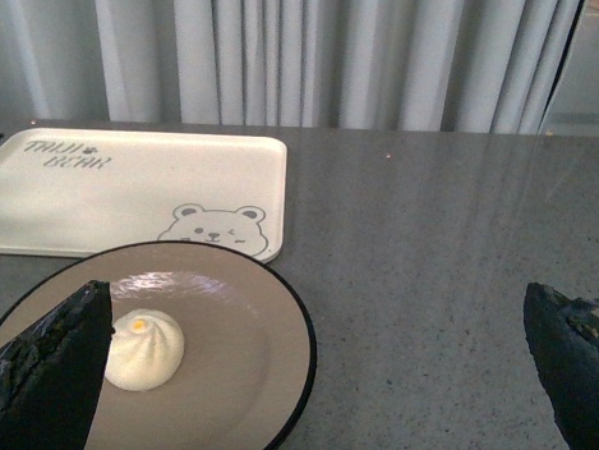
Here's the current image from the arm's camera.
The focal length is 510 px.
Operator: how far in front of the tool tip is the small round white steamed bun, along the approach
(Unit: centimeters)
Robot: roughly 15.3 cm
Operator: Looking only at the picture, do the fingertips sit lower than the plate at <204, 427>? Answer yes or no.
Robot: no
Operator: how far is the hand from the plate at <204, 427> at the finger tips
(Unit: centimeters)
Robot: roughly 26.0 cm
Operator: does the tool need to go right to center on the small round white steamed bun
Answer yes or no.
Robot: no
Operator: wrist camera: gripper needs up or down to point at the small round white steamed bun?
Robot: down
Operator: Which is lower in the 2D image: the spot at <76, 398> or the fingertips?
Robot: the spot at <76, 398>
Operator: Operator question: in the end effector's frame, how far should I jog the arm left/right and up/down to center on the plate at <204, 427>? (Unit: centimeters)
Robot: left by 4.7 cm, then down by 22.4 cm
